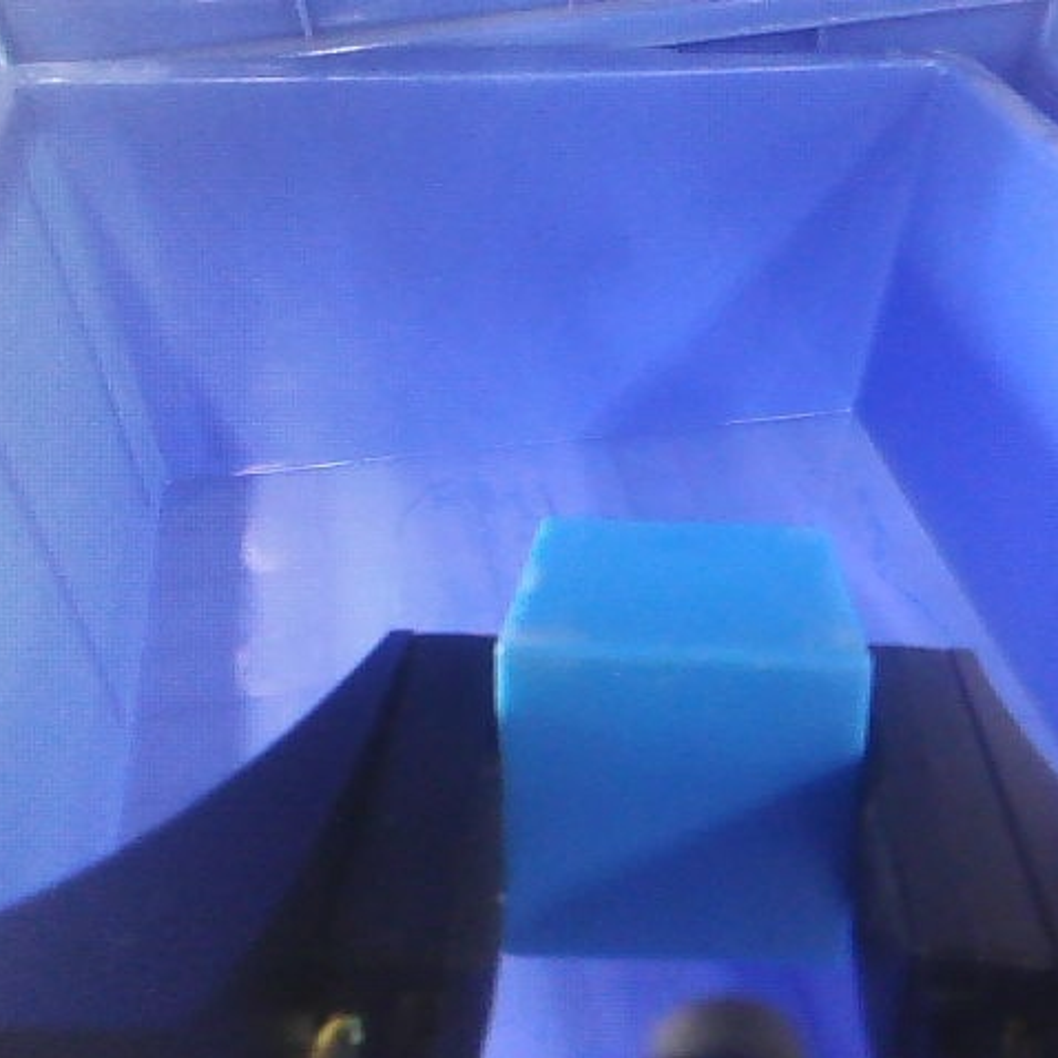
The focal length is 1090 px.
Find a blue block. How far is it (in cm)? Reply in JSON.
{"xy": [685, 662], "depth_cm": 9.5}
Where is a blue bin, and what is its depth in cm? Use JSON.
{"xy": [310, 330], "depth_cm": 42.1}
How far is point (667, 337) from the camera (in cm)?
46.1
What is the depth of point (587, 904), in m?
0.106
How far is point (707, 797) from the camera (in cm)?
10.0
